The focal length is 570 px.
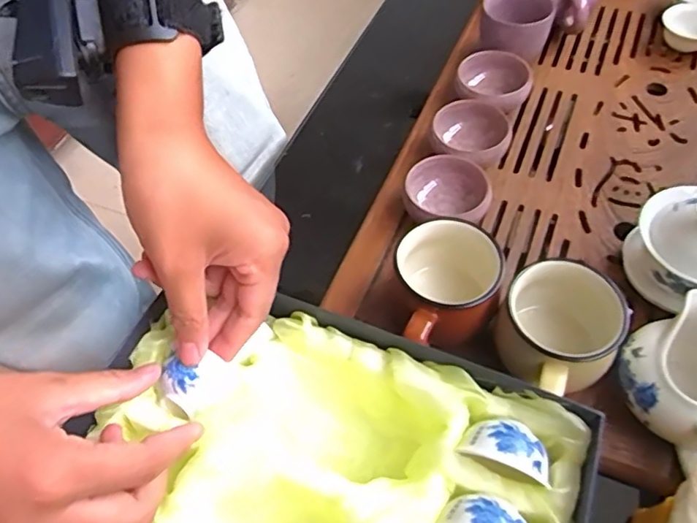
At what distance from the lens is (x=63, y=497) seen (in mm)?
220

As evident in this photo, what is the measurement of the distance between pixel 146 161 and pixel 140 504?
6.18 inches

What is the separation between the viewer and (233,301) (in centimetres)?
30.9

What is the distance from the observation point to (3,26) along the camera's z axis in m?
0.346

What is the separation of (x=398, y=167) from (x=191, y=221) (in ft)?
0.838

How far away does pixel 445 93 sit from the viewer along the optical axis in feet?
1.676

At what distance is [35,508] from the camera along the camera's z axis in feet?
0.704

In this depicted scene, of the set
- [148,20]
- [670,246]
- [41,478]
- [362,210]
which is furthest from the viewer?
[362,210]

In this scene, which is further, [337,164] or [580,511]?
[337,164]

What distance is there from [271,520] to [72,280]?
28.2 cm

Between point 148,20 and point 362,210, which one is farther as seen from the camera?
point 362,210

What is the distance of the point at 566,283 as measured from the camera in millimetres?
376

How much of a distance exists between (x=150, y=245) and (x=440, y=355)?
0.161 metres

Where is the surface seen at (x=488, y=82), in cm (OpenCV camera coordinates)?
(13.0, -16.6, 52.9)

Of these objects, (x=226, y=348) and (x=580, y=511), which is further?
(x=226, y=348)

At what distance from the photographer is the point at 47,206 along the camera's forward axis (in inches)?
17.82

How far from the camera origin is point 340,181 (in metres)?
0.505

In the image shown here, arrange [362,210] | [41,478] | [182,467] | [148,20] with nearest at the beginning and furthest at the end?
[41,478], [148,20], [182,467], [362,210]

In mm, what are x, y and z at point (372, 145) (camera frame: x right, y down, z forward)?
(22, -106, 518)

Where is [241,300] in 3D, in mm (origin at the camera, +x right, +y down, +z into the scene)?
(-56, 21, 299)

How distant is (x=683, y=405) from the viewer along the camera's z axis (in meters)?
0.319

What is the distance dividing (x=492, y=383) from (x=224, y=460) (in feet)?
0.476

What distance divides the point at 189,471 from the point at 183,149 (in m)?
0.161
